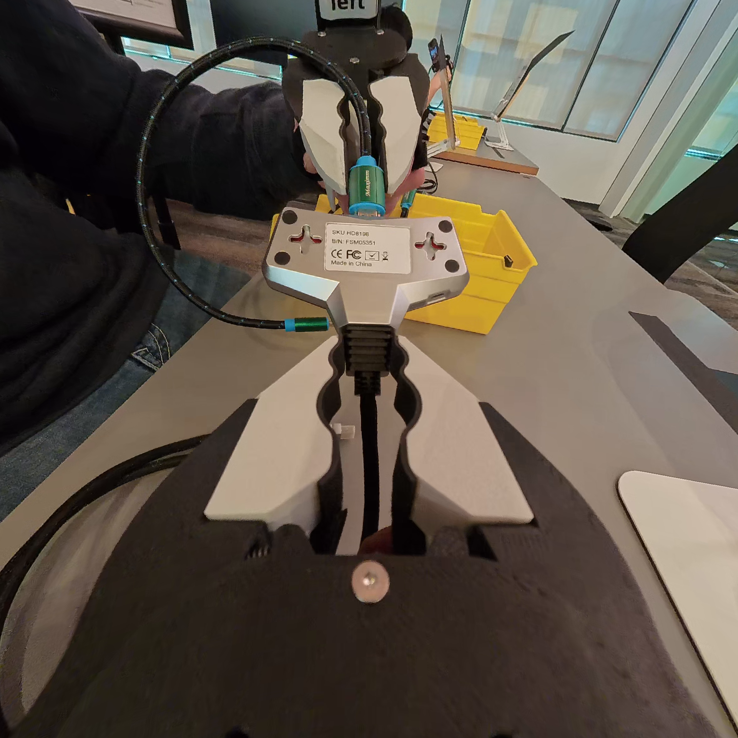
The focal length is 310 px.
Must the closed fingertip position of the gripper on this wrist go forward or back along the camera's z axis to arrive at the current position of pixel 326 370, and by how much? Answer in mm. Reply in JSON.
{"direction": "back", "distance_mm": 46}

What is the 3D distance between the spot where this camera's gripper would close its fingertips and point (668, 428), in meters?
0.354

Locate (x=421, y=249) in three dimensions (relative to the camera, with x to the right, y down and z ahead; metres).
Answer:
(0.025, -0.059, 0.152)

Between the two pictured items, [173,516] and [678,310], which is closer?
[173,516]

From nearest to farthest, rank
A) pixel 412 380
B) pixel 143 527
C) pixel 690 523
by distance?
1. pixel 143 527
2. pixel 412 380
3. pixel 690 523

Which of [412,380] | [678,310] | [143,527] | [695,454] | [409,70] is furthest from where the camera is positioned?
[678,310]

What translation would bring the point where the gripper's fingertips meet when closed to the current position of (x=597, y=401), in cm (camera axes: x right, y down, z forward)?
(24.5, 5.0, 18.0)

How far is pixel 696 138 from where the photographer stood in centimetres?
365.3

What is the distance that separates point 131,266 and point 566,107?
5.408 meters

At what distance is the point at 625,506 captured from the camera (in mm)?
243

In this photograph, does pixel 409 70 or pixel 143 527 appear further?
pixel 409 70

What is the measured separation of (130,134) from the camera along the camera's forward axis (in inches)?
12.66

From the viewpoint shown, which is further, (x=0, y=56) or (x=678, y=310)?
(x=678, y=310)

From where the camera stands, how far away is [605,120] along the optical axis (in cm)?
385.9

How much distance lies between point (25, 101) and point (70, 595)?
403 millimetres

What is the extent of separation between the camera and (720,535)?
0.760 ft

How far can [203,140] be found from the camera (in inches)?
12.35

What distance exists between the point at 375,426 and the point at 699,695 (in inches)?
9.01

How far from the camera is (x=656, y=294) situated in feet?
1.914

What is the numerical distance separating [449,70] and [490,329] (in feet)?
4.282

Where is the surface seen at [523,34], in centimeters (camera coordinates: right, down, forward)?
(173.4, -376.3, 347.8)

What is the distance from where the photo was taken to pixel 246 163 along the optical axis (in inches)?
12.70

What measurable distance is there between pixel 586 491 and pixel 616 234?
14.884 ft

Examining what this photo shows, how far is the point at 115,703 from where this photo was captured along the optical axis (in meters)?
0.038

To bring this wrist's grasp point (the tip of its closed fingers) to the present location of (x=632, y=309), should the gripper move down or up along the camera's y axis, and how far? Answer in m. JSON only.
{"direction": "up", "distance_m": 0.083}

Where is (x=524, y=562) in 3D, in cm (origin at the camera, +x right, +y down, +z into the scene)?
(2.8, 3.5, 5.6)

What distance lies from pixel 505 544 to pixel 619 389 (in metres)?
0.392
